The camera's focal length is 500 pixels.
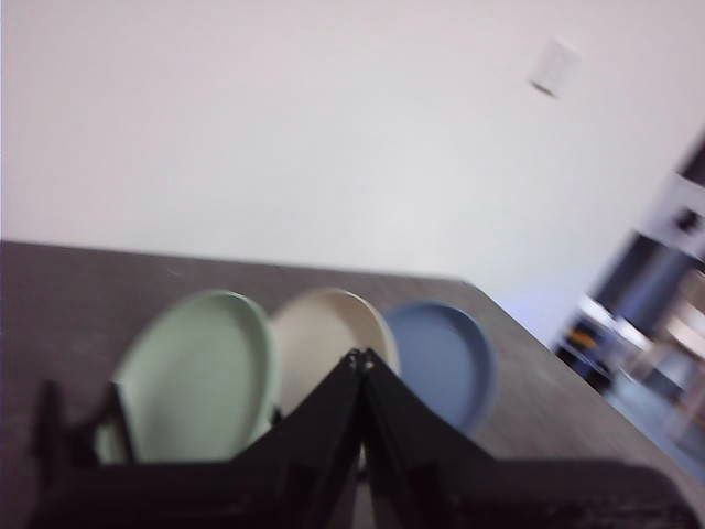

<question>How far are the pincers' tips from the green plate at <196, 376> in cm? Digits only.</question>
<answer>37.3</answer>
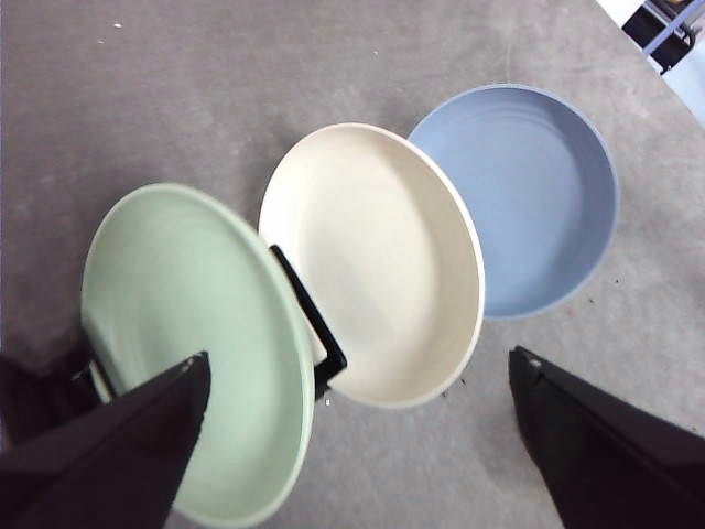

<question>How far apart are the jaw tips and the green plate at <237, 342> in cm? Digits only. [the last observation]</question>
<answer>18.2</answer>
